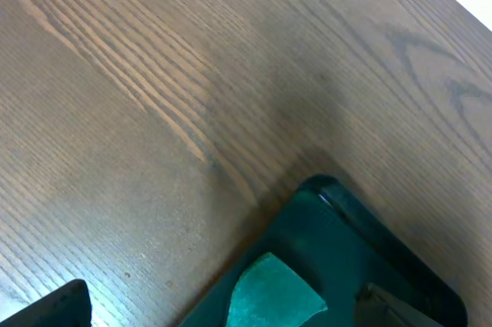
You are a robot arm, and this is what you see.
the sponge located at <261, 314> relative offset (hand frame): 3 centimetres right, 14 centimetres down, 12 centimetres forward
